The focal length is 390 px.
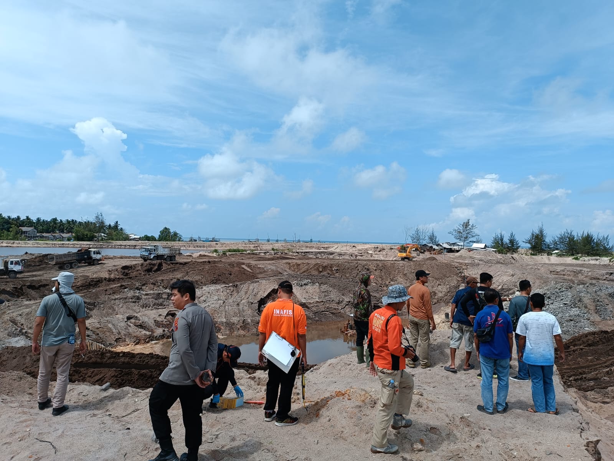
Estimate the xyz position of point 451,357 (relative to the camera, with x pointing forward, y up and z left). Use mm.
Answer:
(7855, -2560, -2925)

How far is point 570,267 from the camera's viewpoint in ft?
103

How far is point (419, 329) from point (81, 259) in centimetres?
3185

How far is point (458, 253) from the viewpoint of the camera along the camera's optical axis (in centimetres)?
4309

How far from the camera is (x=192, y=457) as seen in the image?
397 cm

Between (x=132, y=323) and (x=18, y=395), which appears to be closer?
(x=18, y=395)

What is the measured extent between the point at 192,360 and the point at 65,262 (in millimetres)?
33425

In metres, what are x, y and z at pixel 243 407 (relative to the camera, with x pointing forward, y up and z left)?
(5.83, -2.66, 0.95)

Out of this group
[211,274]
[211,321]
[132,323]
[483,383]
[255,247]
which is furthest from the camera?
[255,247]

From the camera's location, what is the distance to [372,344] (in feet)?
15.7

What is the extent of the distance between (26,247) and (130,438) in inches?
3307

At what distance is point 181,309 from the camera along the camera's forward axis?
13.5 ft

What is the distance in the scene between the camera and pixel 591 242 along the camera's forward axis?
4838 cm

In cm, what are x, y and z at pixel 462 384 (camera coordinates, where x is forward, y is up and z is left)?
(725, -287, -290)

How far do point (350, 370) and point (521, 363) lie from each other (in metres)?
3.27

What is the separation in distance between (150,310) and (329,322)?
336 inches

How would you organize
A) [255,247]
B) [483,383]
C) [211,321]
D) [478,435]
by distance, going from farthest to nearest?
[255,247] → [483,383] → [478,435] → [211,321]

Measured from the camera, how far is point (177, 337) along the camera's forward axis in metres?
3.84

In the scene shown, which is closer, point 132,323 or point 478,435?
point 478,435

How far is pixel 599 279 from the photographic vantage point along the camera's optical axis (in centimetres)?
2488

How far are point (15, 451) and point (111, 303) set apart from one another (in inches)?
562

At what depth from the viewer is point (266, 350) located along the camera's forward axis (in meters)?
4.95

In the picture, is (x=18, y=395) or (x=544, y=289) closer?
(x=18, y=395)
